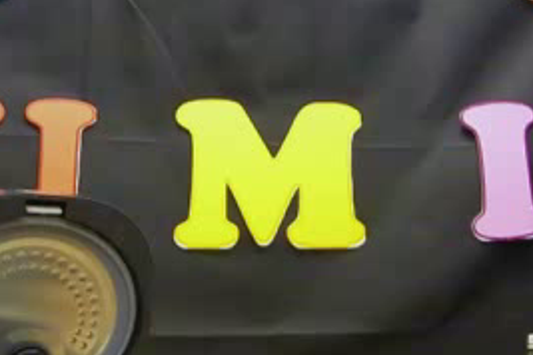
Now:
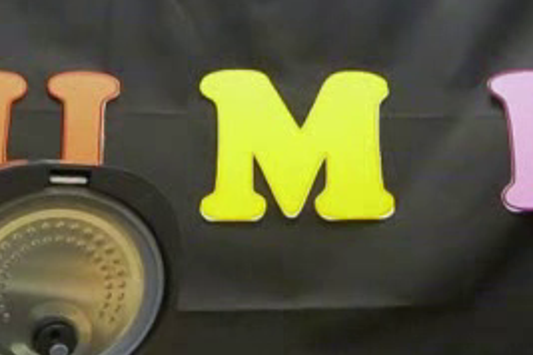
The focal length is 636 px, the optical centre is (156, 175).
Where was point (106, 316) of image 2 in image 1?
[79, 342]
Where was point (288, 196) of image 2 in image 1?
[261, 225]
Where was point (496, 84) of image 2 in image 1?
[468, 116]
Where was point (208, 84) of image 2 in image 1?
[184, 113]
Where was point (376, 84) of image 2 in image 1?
[349, 115]
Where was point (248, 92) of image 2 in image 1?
[223, 121]
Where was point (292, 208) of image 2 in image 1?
[264, 236]
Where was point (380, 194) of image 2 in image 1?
[351, 223]
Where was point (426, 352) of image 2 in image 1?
out of view
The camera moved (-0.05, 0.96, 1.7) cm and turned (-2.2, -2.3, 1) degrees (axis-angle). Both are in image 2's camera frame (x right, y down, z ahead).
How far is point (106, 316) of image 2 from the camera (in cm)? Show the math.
In image 1: (79, 342)
Lens distortion: too large to triangulate
Estimated depth ≈ 56.5 cm
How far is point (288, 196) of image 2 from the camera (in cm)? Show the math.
In image 1: (261, 225)
Lens distortion: too large to triangulate
Estimated depth ≈ 112.5 cm
